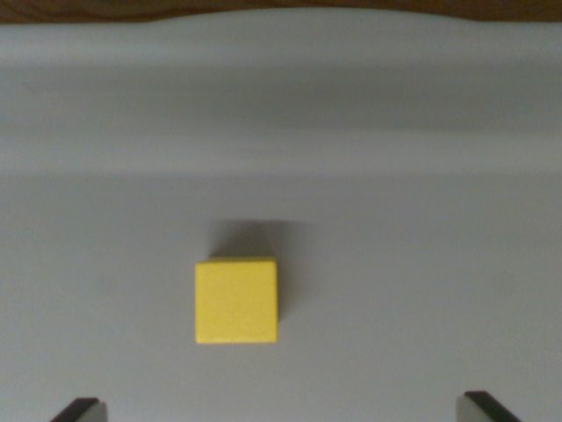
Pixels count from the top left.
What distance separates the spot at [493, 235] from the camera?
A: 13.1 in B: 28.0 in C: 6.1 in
A
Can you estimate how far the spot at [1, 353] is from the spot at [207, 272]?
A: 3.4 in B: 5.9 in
B
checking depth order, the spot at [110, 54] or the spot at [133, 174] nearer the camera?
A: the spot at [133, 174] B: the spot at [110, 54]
B
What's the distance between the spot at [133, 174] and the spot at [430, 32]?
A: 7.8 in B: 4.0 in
A
